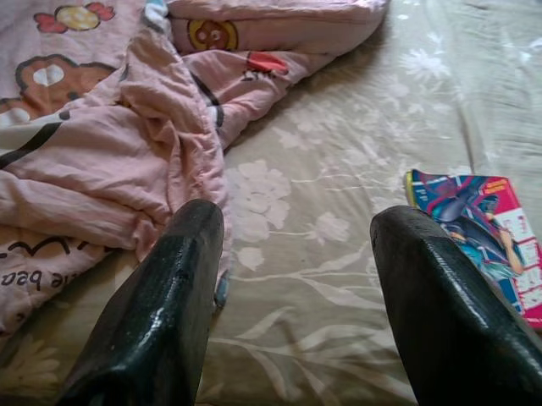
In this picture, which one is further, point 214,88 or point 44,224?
point 214,88

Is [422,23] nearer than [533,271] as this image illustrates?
No

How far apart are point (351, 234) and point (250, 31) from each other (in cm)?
34.3

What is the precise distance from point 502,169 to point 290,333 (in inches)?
16.45

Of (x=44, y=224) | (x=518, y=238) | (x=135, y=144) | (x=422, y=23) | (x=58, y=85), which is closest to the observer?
(x=44, y=224)

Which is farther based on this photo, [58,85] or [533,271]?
[58,85]

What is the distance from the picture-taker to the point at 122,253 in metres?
0.366

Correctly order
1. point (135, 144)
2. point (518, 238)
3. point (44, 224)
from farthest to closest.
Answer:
point (518, 238) → point (135, 144) → point (44, 224)

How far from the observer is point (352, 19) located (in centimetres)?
55.7

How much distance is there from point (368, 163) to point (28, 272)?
428 mm

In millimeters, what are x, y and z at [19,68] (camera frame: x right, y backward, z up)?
(-362, -479, 195)

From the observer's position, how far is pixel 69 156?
0.349 m

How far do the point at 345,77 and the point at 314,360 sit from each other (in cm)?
46.2

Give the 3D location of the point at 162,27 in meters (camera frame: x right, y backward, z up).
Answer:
(-0.137, -0.416, 0.219)

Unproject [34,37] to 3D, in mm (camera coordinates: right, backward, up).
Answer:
(-363, -512, 255)

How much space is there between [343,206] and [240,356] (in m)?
0.221

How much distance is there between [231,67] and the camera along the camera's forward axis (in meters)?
0.484

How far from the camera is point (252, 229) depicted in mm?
411

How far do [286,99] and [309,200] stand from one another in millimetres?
193

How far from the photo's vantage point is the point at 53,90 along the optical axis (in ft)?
1.530

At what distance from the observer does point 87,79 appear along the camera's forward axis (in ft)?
1.585

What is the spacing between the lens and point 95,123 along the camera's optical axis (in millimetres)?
365

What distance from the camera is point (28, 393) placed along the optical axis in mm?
337
